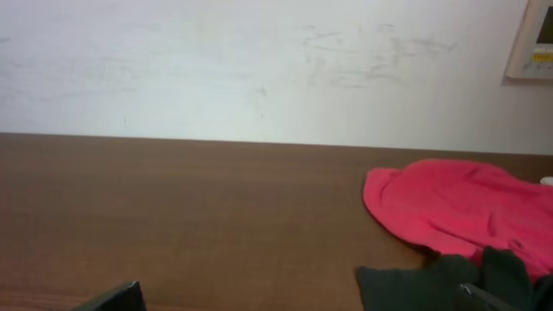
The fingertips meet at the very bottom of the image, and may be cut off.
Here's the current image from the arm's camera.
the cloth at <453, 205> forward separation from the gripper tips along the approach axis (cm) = 32
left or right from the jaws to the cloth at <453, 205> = right
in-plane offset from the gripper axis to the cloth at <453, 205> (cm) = right 21, down 15
